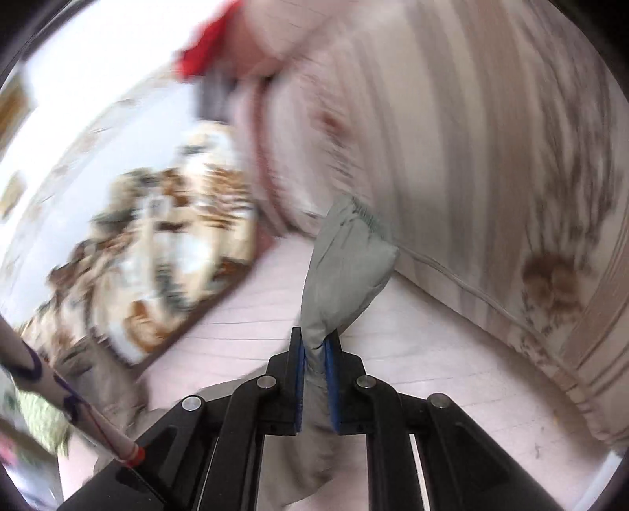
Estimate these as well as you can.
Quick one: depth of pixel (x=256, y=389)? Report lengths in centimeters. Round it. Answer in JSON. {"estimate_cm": 7}
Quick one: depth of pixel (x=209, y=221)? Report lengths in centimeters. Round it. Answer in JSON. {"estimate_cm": 47}
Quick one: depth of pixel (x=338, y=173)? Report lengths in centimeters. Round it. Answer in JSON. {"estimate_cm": 29}
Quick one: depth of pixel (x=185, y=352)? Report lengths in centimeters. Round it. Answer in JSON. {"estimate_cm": 42}
